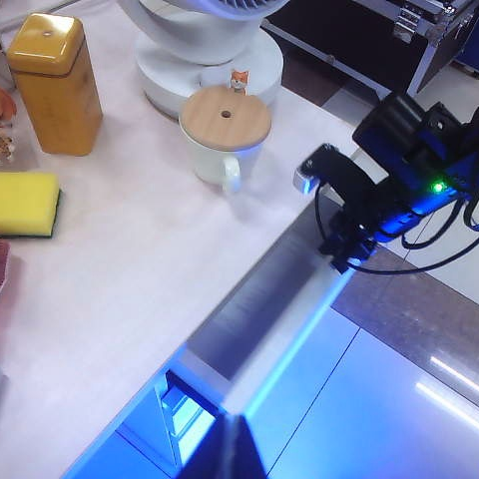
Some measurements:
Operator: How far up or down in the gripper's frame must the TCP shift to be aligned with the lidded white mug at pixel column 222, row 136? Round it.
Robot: down 6 centimetres
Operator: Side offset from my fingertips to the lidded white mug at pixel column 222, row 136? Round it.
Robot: left 5 centimetres
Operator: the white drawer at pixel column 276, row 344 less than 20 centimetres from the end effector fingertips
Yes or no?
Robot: no
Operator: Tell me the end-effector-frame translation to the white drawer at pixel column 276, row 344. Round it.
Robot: right 1 centimetre, down 26 centimetres, forward 31 centimetres
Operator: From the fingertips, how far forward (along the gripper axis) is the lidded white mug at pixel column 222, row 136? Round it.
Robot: about 43 centimetres
